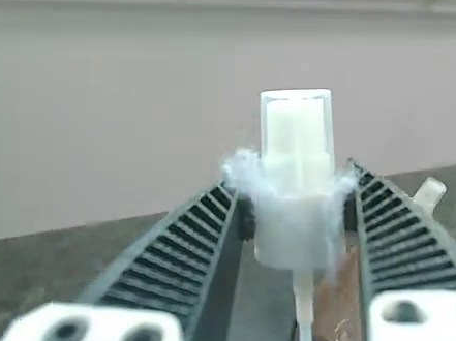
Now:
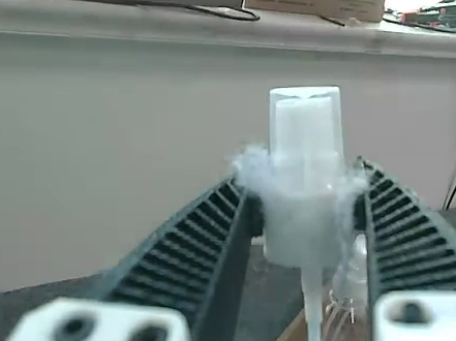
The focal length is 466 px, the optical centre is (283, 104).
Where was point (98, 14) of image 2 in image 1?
out of view
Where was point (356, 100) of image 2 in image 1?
[403, 56]
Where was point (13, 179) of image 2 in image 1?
[80, 129]
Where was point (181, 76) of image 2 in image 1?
[231, 35]
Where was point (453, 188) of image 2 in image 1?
out of view
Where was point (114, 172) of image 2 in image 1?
[169, 123]
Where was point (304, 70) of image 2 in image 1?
[353, 27]
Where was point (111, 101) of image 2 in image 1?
[165, 59]
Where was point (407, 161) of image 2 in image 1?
[450, 115]
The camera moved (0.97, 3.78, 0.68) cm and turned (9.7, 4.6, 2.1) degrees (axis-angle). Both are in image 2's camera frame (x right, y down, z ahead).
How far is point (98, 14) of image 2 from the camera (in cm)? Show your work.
Same point in image 1: out of view, so can't triangulate
Depth by eye ≈ 35.1 cm
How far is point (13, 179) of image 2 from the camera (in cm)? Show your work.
Same point in image 1: (80, 129)
Lens distortion: small
Without the rotation = (80, 129) rotated by (-9.7, -4.6, -2.1) degrees = (30, 221)
Shift in y = 221 - 179 = 42 px
Pixels from centre = 221 - 104 = 117 px
Depth = (focal length × move down - pixels from centre × move ahead) / shift = (466 × 3.78 - 117 × 0.68) / 42 = (1761.48 - 79.56) / 42 = 1681.92 / 42 = 40.0 cm
